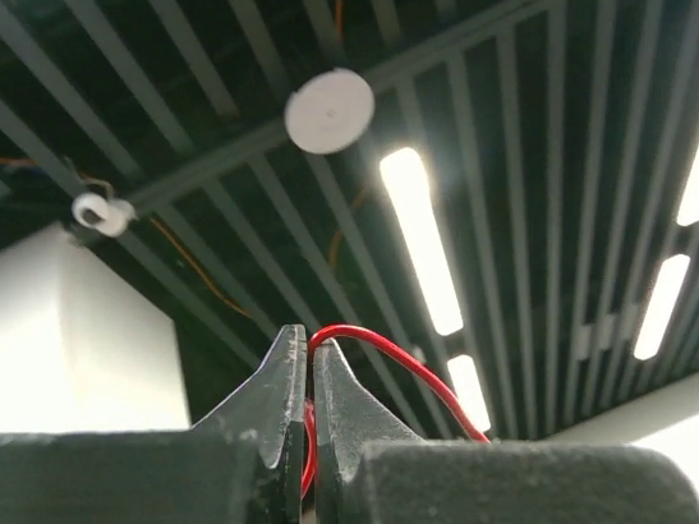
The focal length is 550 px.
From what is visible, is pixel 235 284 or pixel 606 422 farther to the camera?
pixel 606 422

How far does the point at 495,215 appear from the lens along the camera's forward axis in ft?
7.47

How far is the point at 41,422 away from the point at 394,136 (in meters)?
1.29

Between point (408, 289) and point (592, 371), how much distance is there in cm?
193.2

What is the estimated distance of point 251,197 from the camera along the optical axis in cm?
175.0

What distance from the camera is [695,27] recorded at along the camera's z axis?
6.063 feet

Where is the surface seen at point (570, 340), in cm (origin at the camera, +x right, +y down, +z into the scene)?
(129.9, 46.6, 332.3)

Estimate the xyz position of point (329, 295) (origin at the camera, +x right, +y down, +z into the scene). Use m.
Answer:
(-0.088, 0.141, 2.282)

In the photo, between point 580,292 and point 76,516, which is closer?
point 76,516

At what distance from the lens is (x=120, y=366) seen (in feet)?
4.98

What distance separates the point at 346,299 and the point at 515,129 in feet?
3.07

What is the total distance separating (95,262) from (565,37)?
5.242 feet

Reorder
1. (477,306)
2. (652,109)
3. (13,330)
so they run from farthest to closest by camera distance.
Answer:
1. (477,306)
2. (652,109)
3. (13,330)

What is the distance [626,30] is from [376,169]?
2.971 ft

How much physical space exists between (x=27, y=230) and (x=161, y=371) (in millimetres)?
584

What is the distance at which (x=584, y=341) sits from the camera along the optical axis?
3391mm

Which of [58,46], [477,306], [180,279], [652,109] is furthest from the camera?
[477,306]

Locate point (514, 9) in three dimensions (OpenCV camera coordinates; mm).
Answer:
(447, -688, 1542)

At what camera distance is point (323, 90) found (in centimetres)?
146.3

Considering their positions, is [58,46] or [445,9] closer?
[58,46]

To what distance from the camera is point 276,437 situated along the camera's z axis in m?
0.08

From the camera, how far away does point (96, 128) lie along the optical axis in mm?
1360

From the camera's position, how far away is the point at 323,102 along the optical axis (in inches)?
58.76
